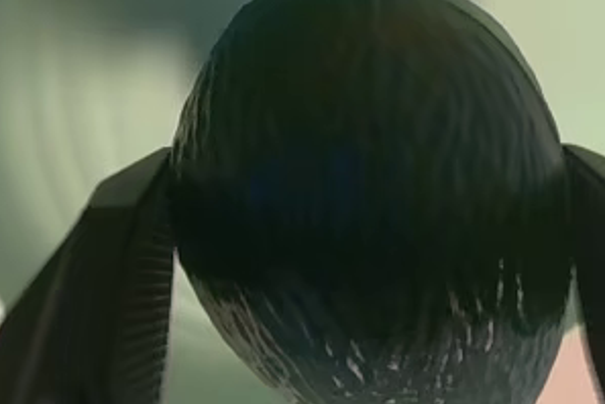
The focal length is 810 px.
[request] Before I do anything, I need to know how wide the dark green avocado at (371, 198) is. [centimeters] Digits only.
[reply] 6.3
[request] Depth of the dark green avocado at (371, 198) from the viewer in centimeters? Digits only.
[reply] 9.7
